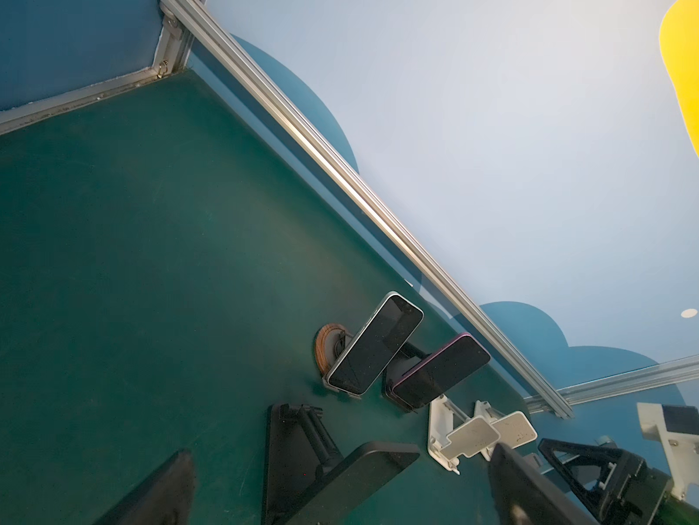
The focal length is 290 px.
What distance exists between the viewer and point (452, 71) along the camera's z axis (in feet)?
1.450

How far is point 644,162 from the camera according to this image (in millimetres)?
467

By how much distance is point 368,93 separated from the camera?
0.479 metres

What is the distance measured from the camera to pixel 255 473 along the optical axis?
279 mm

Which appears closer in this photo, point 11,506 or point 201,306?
point 11,506

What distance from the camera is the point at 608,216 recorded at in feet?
1.715

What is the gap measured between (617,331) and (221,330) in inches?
32.36

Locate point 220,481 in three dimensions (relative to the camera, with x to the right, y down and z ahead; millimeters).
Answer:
(-118, 188, 257)

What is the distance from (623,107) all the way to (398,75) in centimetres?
31.9

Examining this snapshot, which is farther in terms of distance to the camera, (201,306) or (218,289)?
(218,289)

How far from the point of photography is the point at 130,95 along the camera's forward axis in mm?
384

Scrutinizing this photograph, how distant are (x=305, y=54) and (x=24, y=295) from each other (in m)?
0.441

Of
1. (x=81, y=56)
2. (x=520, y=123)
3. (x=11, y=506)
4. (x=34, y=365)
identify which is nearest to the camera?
(x=11, y=506)

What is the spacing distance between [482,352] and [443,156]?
30.6cm

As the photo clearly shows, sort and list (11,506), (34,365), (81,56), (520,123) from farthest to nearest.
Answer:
(520,123)
(81,56)
(34,365)
(11,506)

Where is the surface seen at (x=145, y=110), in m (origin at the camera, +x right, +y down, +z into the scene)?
(-0.267, -0.185, 0.389)

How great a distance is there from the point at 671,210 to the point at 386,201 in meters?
0.468

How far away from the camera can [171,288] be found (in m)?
0.306

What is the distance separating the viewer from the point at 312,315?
0.424 m

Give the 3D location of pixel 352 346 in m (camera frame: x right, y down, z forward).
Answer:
(0.004, 0.100, 0.364)

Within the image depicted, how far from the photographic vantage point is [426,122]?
48.7 centimetres

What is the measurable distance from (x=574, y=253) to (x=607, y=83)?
0.275m

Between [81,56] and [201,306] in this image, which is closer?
[201,306]
